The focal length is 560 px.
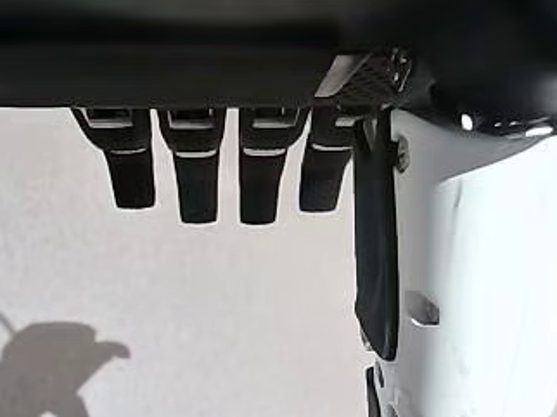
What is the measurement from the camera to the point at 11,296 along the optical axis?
557 mm

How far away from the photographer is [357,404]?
702mm

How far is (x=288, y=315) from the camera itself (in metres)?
0.701

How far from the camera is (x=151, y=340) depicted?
1.995ft

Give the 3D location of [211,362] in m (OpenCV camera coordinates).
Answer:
(-0.077, 0.177, 0.631)

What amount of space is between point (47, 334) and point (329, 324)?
347 mm

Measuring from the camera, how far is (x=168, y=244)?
26.06 inches

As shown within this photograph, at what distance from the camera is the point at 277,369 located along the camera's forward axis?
26.22 inches

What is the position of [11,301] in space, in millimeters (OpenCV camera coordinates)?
(-275, 96, 554)

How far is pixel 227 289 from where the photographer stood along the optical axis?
0.676 meters

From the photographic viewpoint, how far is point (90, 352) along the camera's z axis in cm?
57.2

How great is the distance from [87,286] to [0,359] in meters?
0.114

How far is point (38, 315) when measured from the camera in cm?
56.1

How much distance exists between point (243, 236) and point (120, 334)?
0.202 metres

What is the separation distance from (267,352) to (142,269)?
0.180 m

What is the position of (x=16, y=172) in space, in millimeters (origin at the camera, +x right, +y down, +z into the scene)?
(-290, -40, 609)

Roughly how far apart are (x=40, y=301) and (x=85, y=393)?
0.350 ft
